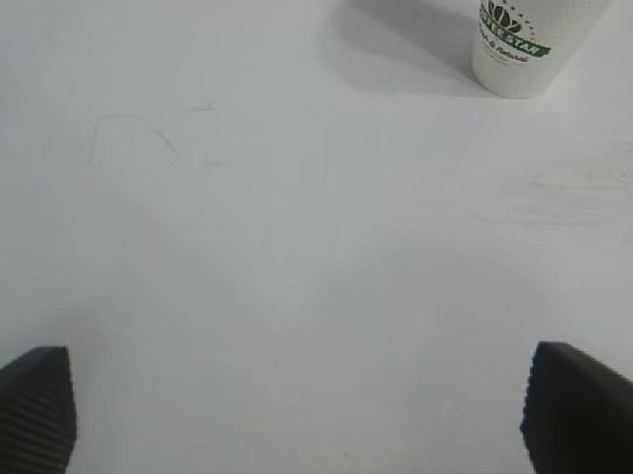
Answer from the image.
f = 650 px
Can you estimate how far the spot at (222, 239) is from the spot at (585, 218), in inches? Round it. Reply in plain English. Estimated: 8 inches.
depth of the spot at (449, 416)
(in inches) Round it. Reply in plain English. It's 13 inches away.
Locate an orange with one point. I can't find the orange in this picture.
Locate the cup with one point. (535, 22)
